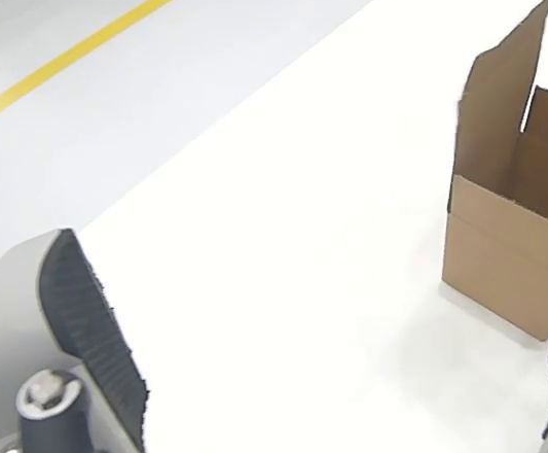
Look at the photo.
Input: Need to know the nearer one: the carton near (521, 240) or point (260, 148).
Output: carton near (521, 240)
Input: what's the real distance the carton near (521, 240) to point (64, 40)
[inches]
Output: 84.2
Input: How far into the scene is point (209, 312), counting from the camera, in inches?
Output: 14.7
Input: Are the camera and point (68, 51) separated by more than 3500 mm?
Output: no
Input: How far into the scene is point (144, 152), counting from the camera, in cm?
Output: 154.8
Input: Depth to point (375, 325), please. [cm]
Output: 33.3
